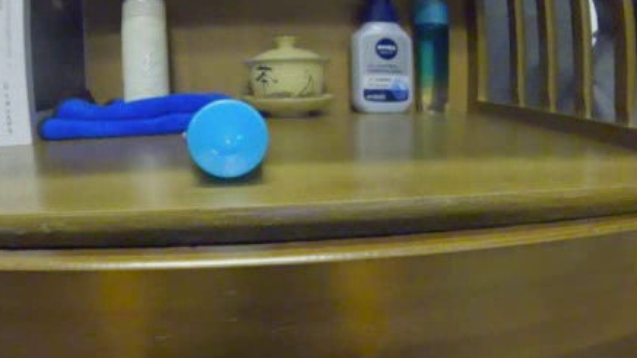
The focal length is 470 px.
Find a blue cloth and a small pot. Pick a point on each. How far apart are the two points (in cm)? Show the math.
Blue cloth: pixel (161, 114), depth ≈ 34.4 cm
Small pot: pixel (285, 70), depth ≈ 39.7 cm
Gap across the image ≈ 11.2 cm
Depth gap = 39.7 - 34.4 = 5.3 cm
Distance = √(gap across the image² + depth gap²) = √(11.2² + 5.3²) = 12.4 cm
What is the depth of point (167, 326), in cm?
13.2
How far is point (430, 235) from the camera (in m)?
0.137
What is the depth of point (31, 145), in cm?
31.8
